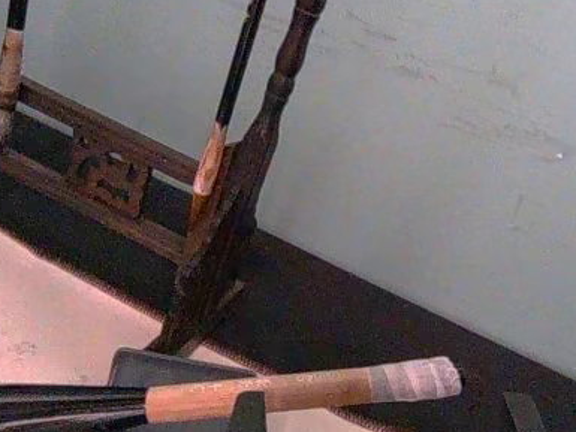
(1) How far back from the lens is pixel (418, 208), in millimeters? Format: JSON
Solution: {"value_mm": 445}
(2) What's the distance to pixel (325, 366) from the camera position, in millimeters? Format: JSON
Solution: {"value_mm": 369}
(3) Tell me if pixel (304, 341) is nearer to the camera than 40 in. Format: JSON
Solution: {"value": true}
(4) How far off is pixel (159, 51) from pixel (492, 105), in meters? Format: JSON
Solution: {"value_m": 0.264}
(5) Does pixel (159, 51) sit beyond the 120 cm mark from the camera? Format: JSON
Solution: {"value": false}
